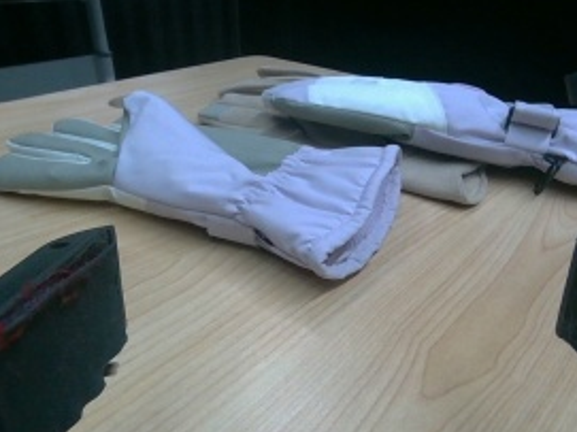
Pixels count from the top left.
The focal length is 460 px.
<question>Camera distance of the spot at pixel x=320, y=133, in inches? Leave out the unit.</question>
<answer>13.3</answer>
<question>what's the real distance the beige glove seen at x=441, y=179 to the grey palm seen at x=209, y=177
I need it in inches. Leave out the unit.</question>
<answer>5.7</answer>
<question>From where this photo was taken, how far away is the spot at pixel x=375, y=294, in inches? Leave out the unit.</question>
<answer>8.1</answer>
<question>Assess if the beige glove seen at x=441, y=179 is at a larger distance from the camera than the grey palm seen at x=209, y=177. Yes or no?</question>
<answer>Yes.</answer>
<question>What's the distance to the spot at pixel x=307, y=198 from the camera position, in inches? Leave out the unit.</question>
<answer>8.8</answer>
